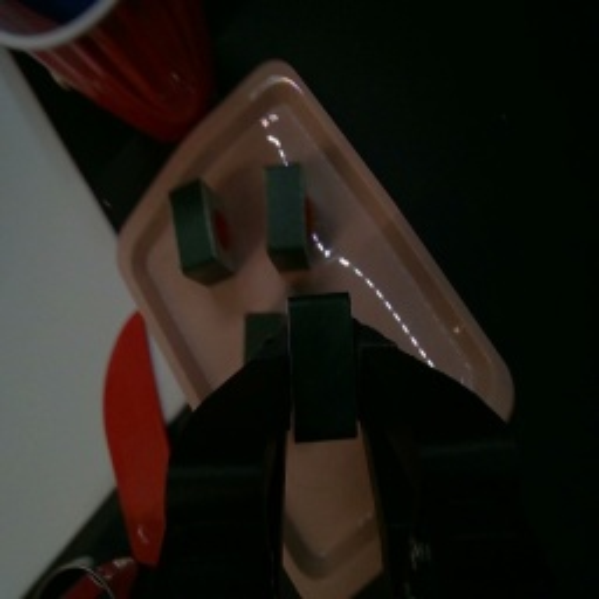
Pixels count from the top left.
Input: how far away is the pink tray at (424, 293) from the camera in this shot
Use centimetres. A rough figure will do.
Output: 21 cm
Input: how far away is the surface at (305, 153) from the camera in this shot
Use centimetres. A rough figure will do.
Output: 23 cm
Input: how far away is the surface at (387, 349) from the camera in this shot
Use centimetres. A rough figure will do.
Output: 11 cm
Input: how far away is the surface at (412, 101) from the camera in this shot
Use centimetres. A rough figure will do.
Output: 23 cm
